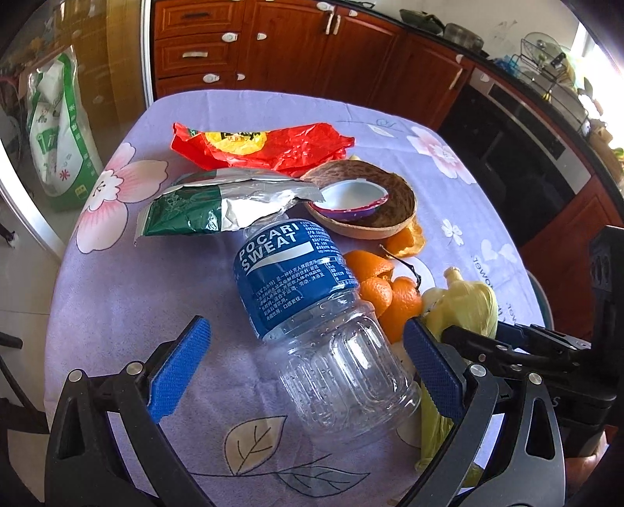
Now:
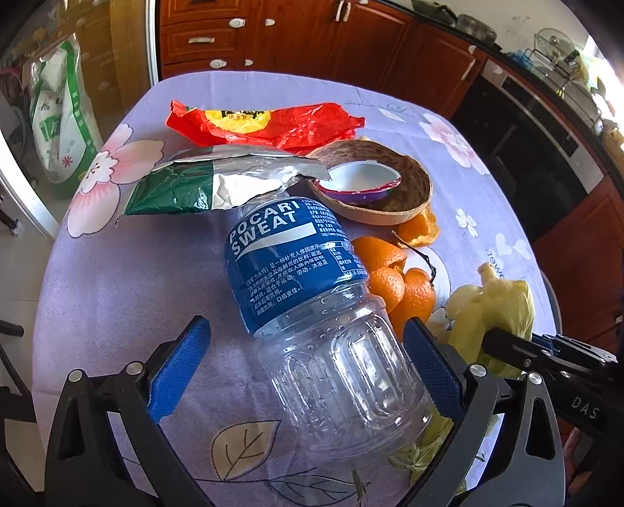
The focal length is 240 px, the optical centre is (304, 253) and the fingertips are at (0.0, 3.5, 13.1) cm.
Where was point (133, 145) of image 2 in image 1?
[137, 164]
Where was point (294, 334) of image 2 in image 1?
[297, 337]
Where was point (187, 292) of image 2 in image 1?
[199, 303]
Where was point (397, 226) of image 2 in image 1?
[385, 240]
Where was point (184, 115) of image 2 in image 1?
[188, 140]
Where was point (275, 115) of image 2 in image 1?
[270, 136]
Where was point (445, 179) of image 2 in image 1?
[431, 191]
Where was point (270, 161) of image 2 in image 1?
[270, 185]
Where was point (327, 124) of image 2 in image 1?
[319, 144]
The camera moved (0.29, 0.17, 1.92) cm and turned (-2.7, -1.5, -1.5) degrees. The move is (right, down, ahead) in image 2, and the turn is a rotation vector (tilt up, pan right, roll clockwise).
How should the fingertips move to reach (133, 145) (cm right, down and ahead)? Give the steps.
Same point in image 1: (137, 164)
Lens distortion: too large to triangulate
Estimated depth ≈ 18.8 cm
Right of the camera ≈ -18.3 cm
Down from the camera ≈ -11.5 cm
Offset = (right, down, depth) - fingertips = (-18.3, -11.5, 18.8) - (0.0, 3.5, 13.1) = (-18.3, -15.0, 5.7) cm
Between the fingers? no
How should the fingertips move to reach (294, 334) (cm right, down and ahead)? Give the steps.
Same point in image 1: (297, 337)
Lens distortion: too large to triangulate
Estimated depth ≈ 8.9 cm
Right of the camera = (x - centre x) · depth / focal length = (294 - 304) · 8.9 / 240 = -0.4 cm
Down from the camera = (y - centre y) · depth / focal length = (334 - 253) · 8.9 / 240 = 3.0 cm
Offset = (right, down, depth) - fingertips = (-0.4, 3.0, 8.9) - (0.0, 3.5, 13.1) = (-0.4, -0.5, -4.2) cm
Between the fingers? maybe
